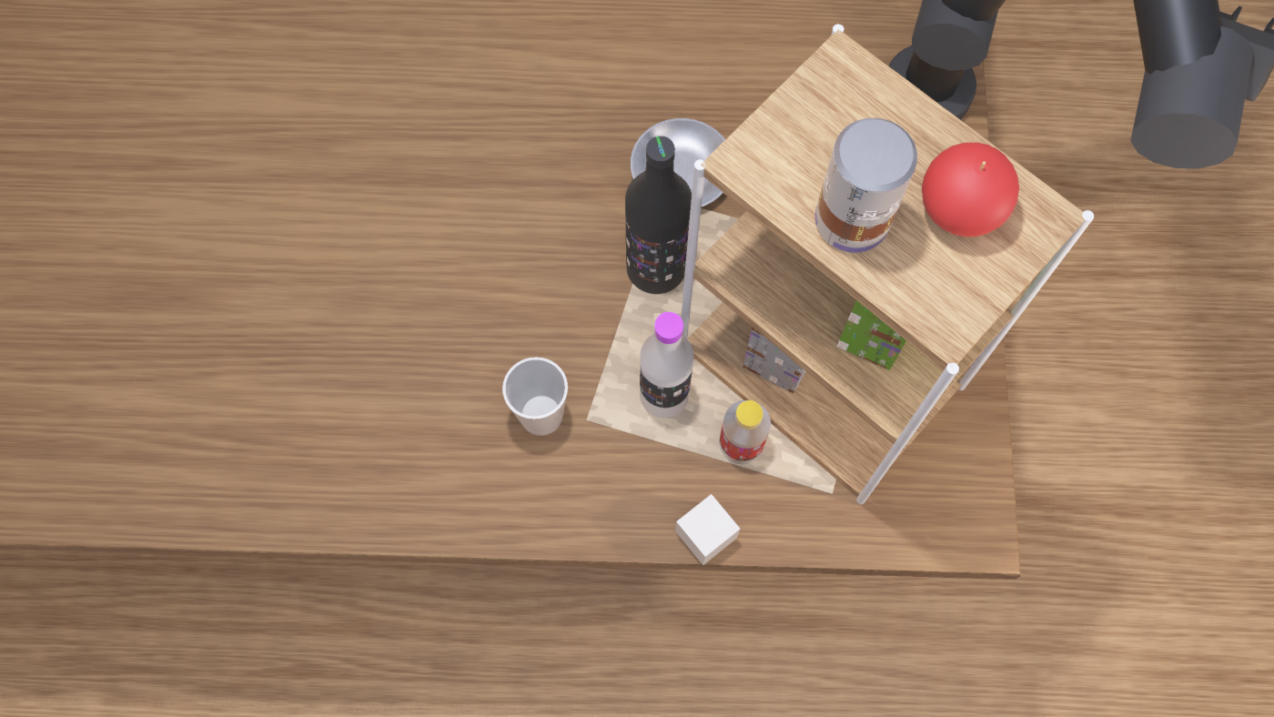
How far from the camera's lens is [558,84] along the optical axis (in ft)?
5.609

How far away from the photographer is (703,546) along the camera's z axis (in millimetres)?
1445

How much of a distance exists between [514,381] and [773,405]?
31.2cm

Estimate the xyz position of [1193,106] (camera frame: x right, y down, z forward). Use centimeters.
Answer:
(48.9, -22.2, 112.4)

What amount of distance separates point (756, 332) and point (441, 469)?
0.412m

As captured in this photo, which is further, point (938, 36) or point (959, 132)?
point (938, 36)

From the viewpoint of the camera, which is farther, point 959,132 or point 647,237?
point 647,237

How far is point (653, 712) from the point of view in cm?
203.1

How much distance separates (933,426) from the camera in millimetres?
1548

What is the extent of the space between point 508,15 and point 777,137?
0.722m

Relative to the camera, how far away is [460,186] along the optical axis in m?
1.658

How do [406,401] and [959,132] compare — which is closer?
[959,132]

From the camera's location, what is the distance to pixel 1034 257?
1.109 metres

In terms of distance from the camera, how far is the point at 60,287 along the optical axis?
5.277 ft

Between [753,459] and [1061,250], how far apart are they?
479 mm

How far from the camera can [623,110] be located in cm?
169.6

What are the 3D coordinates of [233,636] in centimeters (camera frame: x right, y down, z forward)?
(-65.3, 45.0, 207.1)
